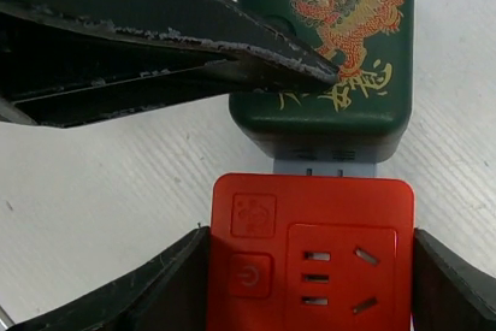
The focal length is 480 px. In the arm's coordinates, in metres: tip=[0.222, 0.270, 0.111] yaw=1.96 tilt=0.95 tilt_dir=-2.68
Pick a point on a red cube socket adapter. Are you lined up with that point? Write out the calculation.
Red cube socket adapter: pixel (311, 269)
Where the gripper would land if it went straight down: (309, 240)
Error right in the image ≈ 0.003 m
Error up in the image ≈ -0.007 m
Image right, in the arm's axes = (cos(yaw), sin(yaw)) = (cos(1.96), sin(1.96)) = (-0.379, 0.925)
Image up, in the arm's axes = (-sin(yaw), cos(yaw)) = (-0.925, -0.379)
Move = error right × image right + error up × image up = 0.003 × (-0.379, 0.925) + (-0.007) × (-0.925, -0.379) = (0.005, 0.005) m
Target = tip + move = (0.222, 0.270) + (0.005, 0.005) = (0.227, 0.275) m
Distance to move = √(0.005² + 0.005²) = 0.007 m
Lined up (within 0.02 m)? 0.007 < 0.02, so yes
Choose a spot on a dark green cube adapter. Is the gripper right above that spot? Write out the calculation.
Dark green cube adapter: pixel (350, 7)
Where the gripper would land if it went straight down: (309, 240)
Error right in the image ≈ 0.013 m
Error up in the image ≈ 0.069 m
Image right, in the arm's axes = (cos(yaw), sin(yaw)) = (cos(1.96), sin(1.96)) = (-0.379, 0.925)
Image up, in the arm's axes = (-sin(yaw), cos(yaw)) = (-0.925, -0.379)
Move = error right × image right + error up × image up = 0.013 × (-0.379, 0.925) + 0.069 × (-0.925, -0.379) = (-0.069, -0.014) m
Target = tip + move = (0.222, 0.270) + (-0.069, -0.014) = (0.153, 0.256) m
Distance to move = √((-0.069)² + (-0.014)²) = 0.070 m
Lined up (within 0.02 m)? 0.070 ≥ 0.02, so no
